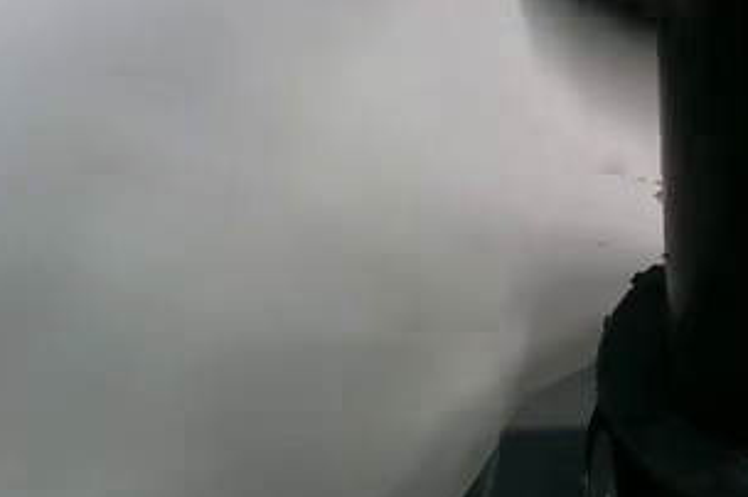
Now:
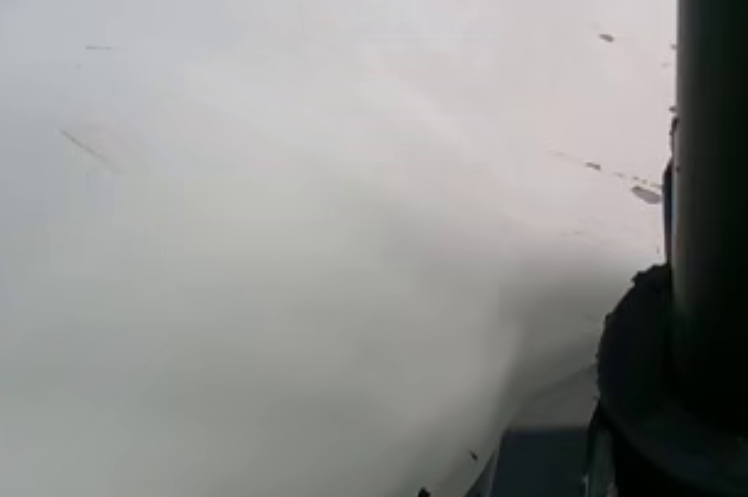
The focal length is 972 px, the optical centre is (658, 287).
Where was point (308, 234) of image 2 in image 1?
[316, 224]
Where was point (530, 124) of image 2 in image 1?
[545, 111]
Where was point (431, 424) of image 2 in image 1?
[432, 420]
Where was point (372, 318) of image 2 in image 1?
[376, 310]
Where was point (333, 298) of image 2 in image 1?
[338, 289]
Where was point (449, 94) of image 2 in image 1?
[464, 81]
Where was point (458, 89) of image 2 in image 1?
[474, 76]
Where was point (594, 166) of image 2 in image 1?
[609, 153]
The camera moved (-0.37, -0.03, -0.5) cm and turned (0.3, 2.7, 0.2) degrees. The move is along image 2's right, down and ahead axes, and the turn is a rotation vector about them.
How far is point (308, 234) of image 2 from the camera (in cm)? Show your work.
In image 1: (316, 224)
Lens distortion: small
Corrected for the turn = (316, 224) rotated by (-0.3, -2.7, -0.2) degrees = (264, 229)
Shift in x = 264 - 308 = -44 px
Pixels from centre = 264 - 658 = -394 px
Depth = (focal length × move right - pixels from centre × move ahead) / shift = (972 × (-0.37) - (-394) × (-0.5)) / (-44) = (-359.64 - 197) / (-44) = -556.64 / (-44) = 12.7 cm
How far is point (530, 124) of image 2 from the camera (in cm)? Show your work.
In image 1: (545, 111)
Lens distortion: small
Corrected for the turn = (545, 111) rotated by (-0.3, -2.7, -0.2) degrees = (498, 116)
Shift in x = 498 - 530 = -32 px
Pixels from centre = 498 - 658 = -160 px
Depth = (focal length × move right - pixels from centre × move ahead) / shift = (972 × (-0.37) - (-160) × (-0.5)) / (-32) = (-359.64 - 80) / (-32) = -439.64 / (-32) = 13.7 cm
